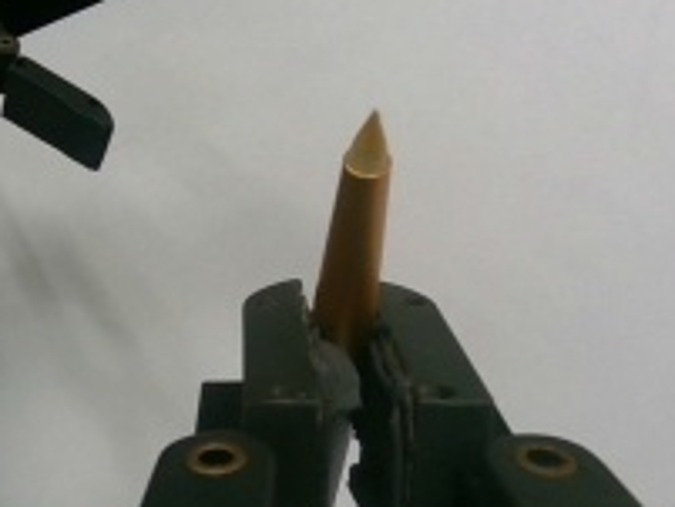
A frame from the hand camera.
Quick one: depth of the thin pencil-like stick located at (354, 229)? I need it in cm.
8.9 centimetres

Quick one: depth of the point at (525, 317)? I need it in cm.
28.3 centimetres

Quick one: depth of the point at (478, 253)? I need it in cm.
30.6 centimetres

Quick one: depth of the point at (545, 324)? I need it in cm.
28.0 centimetres

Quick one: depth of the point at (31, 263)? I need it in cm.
33.1 centimetres

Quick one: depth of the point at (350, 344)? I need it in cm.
9.7 centimetres

